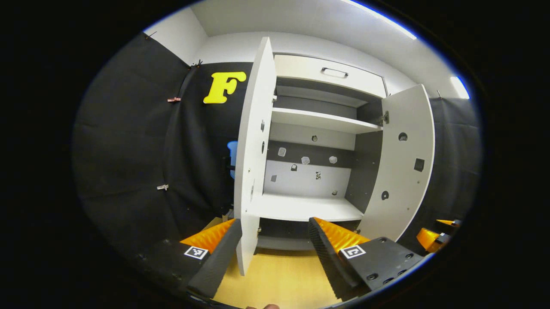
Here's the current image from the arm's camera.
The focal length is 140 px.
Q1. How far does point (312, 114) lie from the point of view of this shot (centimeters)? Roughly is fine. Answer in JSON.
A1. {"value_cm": 48}

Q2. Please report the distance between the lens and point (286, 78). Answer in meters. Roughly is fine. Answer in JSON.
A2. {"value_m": 0.45}

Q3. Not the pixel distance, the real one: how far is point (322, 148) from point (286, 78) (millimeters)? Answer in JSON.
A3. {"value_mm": 450}

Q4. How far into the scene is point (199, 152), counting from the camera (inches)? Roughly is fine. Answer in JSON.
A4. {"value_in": 30}

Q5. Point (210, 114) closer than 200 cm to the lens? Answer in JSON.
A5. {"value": true}

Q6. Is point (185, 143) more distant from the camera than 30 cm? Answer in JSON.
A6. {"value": true}

